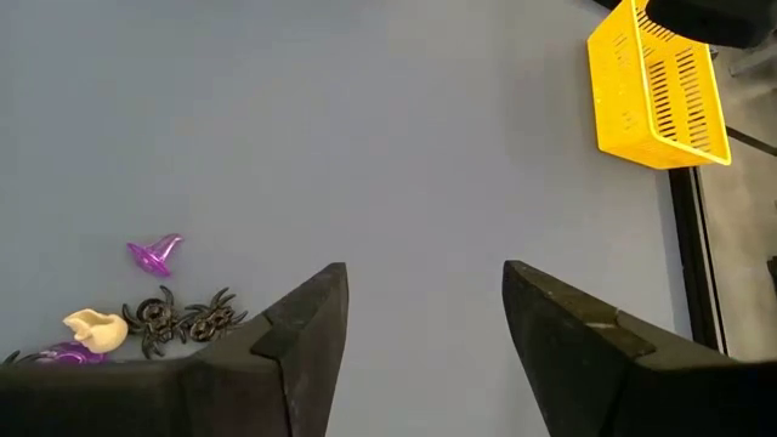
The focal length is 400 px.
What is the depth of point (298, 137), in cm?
24.1
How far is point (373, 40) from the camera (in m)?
0.284
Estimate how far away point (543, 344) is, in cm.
8.3
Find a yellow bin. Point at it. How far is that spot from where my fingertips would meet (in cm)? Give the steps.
Where the fingertips would meet: pixel (427, 285), depth ≈ 10.9 cm
Yellow bin: pixel (648, 102), depth ≈ 32.0 cm
Ahead = object depth - fingertip depth = 32.0 - 10.9 = 21.1 cm
Right of the fingertips ≈ 20.2 cm
Down from the fingertips ≈ -11.3 cm
Distance = √(ahead² + right² + down²) = √(21.1² + 20.2² + (-11.3)²) = 31.3 cm
